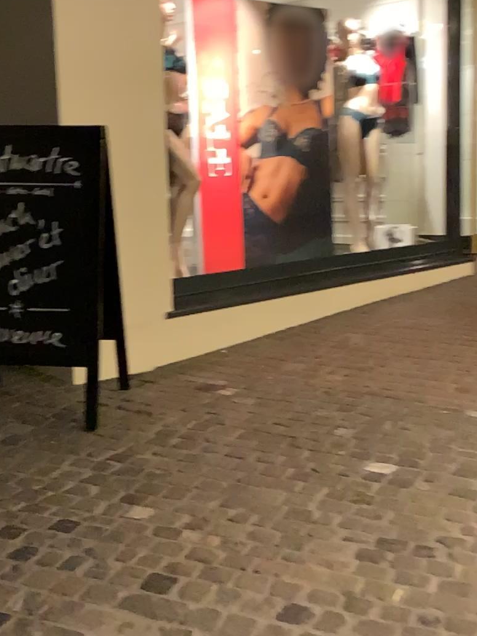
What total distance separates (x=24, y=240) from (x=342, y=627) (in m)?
2.16

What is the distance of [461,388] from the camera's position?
4.44 metres

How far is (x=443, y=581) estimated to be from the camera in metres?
2.72

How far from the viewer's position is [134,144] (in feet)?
15.6

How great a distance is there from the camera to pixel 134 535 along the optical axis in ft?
9.87

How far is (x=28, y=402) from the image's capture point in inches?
169

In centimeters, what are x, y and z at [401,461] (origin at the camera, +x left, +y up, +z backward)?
(-59, -52, -357)

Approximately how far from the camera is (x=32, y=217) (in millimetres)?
3962

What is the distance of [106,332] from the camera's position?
464 cm

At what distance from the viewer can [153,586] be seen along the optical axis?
270 cm

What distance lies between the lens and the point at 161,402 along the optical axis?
4.35m

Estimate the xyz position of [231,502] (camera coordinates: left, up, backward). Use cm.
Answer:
(2, -61, -324)

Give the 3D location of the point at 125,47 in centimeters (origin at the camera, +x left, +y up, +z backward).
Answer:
(55, 132, -467)
